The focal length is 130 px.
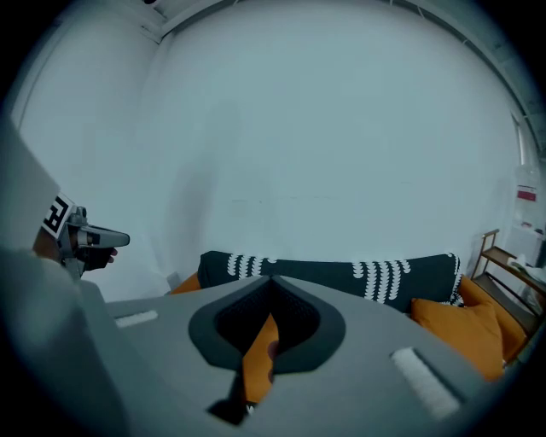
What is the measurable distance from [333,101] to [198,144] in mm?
658

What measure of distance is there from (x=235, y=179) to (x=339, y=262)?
0.596 meters

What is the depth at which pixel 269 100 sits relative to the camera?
446 mm

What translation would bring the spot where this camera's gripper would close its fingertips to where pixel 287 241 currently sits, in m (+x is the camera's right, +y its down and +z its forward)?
(0.065, 0.067, 0.455)

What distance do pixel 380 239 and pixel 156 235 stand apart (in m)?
1.424

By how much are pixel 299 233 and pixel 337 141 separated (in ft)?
1.323

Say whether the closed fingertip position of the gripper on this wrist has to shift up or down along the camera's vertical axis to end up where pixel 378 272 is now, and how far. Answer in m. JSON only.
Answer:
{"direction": "down", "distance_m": 0.202}

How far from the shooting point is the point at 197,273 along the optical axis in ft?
2.000

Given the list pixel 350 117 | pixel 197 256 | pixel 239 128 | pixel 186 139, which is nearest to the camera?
pixel 350 117

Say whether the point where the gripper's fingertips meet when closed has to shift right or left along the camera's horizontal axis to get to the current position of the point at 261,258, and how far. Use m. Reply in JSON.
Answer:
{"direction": "left", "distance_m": 0.052}

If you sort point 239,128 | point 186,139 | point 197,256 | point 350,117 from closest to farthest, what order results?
point 350,117
point 239,128
point 186,139
point 197,256

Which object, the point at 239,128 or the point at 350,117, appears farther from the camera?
the point at 239,128

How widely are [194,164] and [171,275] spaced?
846mm

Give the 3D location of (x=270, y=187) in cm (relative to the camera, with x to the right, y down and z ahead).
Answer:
(-1.3, -11.1, 53.0)

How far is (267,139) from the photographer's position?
48.9 centimetres

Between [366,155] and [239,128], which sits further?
[239,128]

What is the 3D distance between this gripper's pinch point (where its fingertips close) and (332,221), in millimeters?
465

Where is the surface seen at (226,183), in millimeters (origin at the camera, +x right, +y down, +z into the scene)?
(-221, -140, 573)

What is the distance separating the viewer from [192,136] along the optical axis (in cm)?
55.7

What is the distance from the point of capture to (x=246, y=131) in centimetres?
49.9

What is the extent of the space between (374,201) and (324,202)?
0.208 meters

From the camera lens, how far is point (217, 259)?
62.0cm

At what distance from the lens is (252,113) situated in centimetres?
47.4

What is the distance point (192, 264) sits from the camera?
73.9 cm

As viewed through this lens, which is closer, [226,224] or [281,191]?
[281,191]

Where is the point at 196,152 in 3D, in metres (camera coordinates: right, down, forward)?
(-0.398, -0.317, 0.572)

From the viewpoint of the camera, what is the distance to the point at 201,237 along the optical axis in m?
0.674
